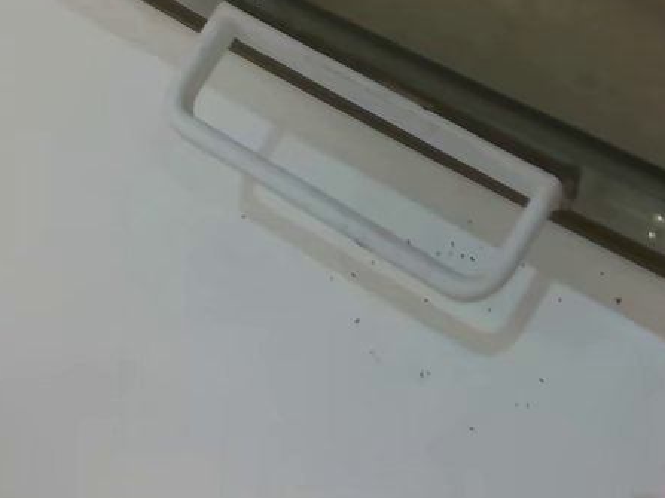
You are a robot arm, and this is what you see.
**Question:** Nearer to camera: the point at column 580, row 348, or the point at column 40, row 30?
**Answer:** the point at column 580, row 348

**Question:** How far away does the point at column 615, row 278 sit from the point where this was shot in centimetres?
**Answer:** about 29.6 centimetres

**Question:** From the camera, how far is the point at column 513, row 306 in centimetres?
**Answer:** about 30.3 centimetres

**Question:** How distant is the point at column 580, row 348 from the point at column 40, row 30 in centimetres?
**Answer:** about 24.2 centimetres

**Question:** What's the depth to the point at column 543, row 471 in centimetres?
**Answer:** about 29.1 centimetres

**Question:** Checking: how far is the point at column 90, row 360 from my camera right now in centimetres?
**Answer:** about 33.8 centimetres

